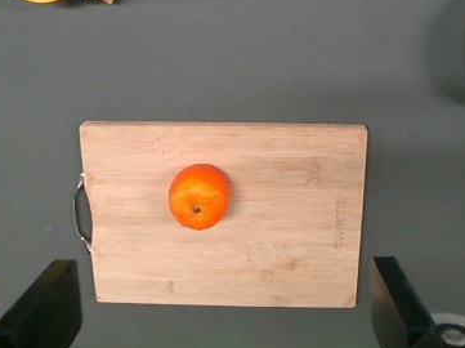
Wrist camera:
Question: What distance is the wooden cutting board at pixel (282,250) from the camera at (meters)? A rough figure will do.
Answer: I'd say 0.61 m.

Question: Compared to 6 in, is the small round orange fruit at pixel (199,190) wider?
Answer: No.

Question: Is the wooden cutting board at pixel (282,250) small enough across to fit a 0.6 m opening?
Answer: Yes.

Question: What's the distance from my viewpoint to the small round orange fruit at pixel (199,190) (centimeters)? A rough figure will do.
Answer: Somewhere near 53 cm.

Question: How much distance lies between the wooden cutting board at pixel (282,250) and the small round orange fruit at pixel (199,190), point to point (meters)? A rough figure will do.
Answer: They're about 0.15 m apart.

